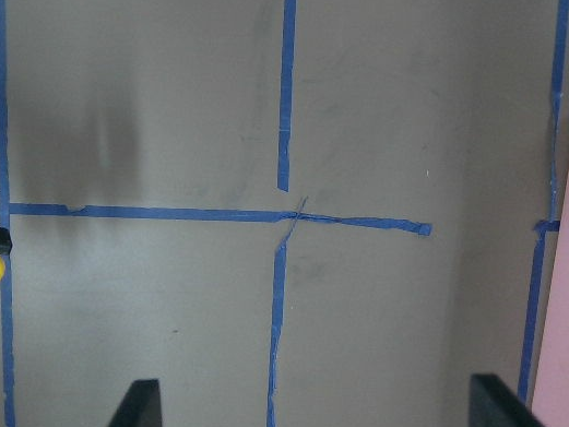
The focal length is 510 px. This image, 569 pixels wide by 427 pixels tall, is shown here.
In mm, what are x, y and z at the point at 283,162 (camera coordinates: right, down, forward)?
(-1, -45, 445)

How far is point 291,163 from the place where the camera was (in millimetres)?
445

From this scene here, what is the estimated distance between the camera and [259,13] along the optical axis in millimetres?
425

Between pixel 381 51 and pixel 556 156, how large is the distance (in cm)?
18.3

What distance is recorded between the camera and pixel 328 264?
0.46 meters

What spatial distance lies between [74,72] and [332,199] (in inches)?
9.70

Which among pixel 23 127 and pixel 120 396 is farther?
pixel 120 396

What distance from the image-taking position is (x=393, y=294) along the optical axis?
468 millimetres

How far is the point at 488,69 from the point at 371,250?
188 mm

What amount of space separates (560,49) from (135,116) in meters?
0.37

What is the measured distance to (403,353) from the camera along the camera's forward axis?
18.75 inches

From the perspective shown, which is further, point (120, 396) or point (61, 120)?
point (120, 396)

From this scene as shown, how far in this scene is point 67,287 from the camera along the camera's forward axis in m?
0.45

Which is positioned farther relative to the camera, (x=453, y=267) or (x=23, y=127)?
(x=453, y=267)

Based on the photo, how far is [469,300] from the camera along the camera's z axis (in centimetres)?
47.2

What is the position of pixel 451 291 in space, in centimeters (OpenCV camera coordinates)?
(15.3, 7.1, 47.0)

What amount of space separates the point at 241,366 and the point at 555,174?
33.3 cm

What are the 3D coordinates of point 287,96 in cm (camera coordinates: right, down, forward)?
(0.3, -10.1, 43.6)

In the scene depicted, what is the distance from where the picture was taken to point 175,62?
1.402ft

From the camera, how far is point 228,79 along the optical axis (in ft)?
1.42

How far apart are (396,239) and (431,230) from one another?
3.2 centimetres
